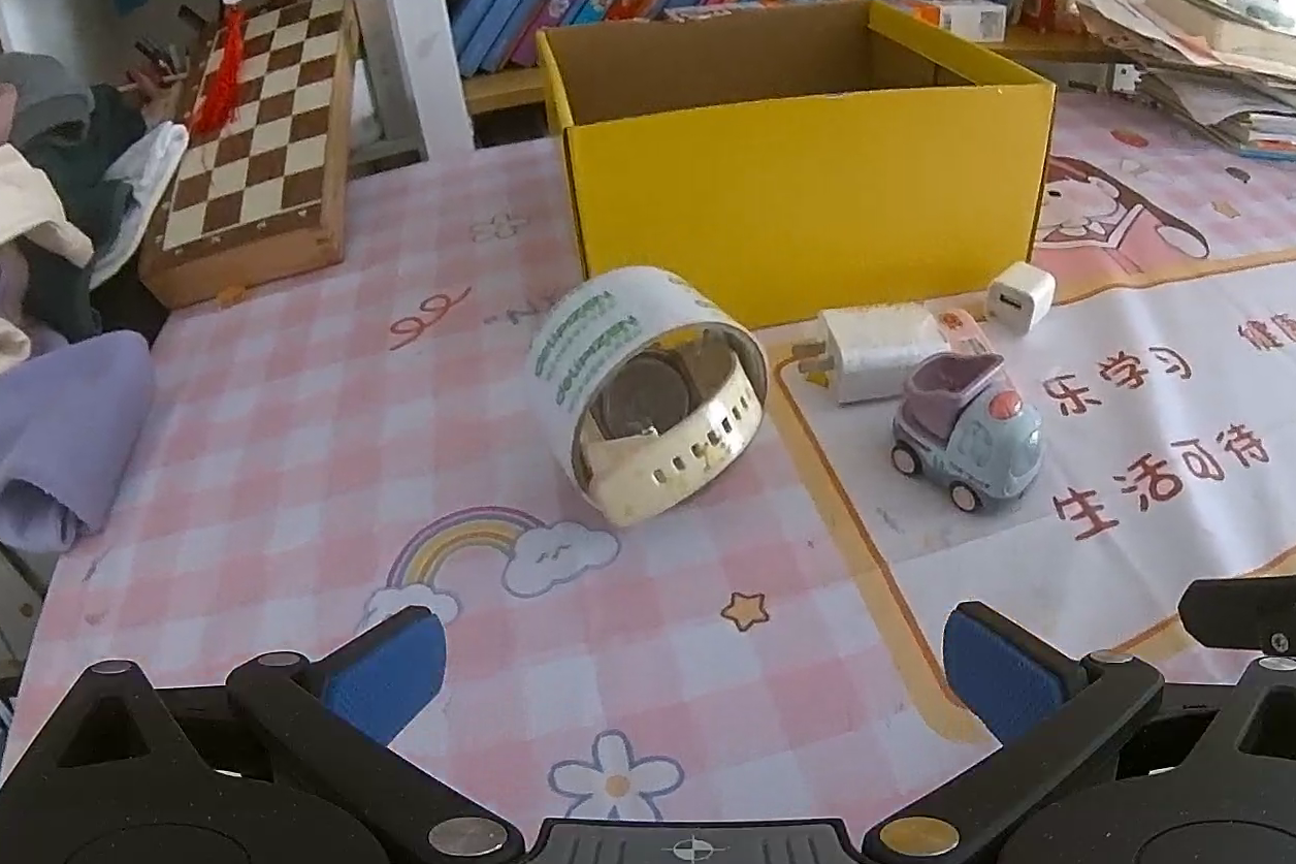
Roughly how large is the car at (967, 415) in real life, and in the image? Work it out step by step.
True size ≈ 6.0 cm
Endpoints: (965, 511), (969, 355)
Size in the image = √((969 − 965)² + (511 − 355)²) = 156 px
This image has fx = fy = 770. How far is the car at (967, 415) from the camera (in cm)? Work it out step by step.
Distance = focal length × true size ÷ size in the image = 770 × 6.0 ÷ 156 = 29.6 cm
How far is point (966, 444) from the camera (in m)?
0.272
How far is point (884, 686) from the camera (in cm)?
23.3
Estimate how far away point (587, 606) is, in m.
0.265
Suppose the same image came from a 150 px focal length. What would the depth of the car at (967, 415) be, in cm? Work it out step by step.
Distance = focal length × true size ÷ size in the image = 150 × 6.0 ÷ 156 = 5.8 cm
